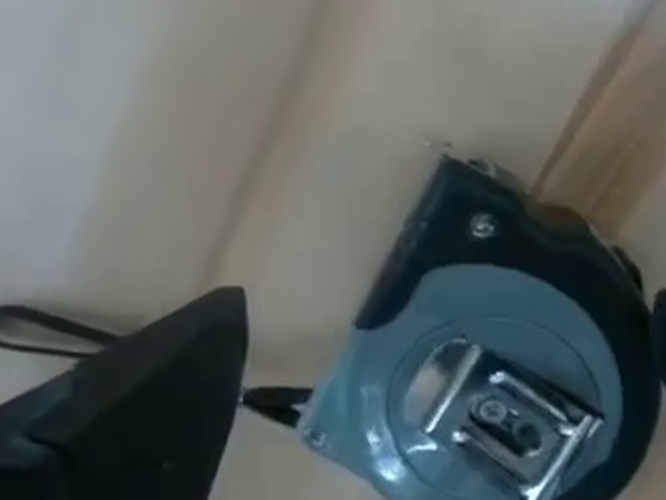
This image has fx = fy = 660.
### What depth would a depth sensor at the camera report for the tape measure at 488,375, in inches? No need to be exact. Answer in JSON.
{"estimate_in": 5}

